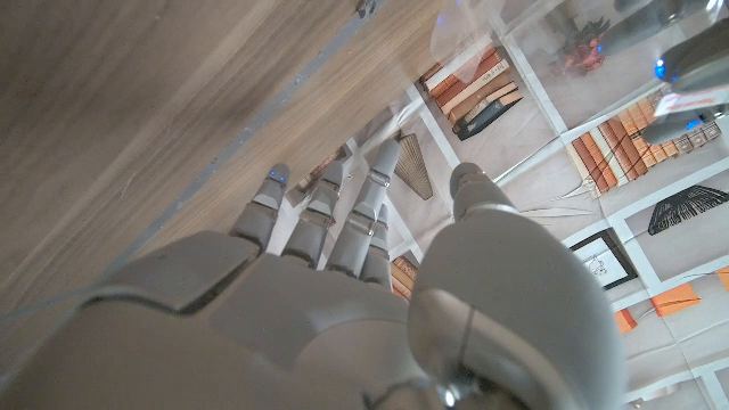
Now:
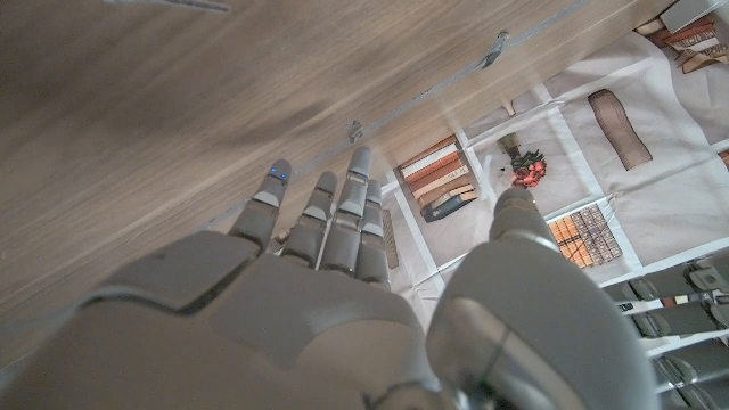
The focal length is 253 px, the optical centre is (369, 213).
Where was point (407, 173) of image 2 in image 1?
[432, 85]
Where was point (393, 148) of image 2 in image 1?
[414, 43]
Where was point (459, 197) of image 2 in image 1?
[499, 102]
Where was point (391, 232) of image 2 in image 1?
[420, 159]
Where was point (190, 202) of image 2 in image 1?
[176, 129]
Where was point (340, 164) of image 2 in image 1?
[351, 69]
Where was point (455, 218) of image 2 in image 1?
[494, 129]
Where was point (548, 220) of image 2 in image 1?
[616, 109]
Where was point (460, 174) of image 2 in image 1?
[499, 72]
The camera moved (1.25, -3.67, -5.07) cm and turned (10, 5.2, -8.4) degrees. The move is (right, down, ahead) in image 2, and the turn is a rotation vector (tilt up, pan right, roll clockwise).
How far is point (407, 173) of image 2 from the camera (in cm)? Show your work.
Same point in image 1: (432, 85)
Lens distortion: small, but non-square pixels can throw off triangulation
Estimated depth ≈ 56.3 cm
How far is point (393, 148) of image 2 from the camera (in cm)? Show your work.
Same point in image 1: (414, 43)
Lens distortion: small, but non-square pixels can throw off triangulation
Estimated depth ≈ 41.2 cm
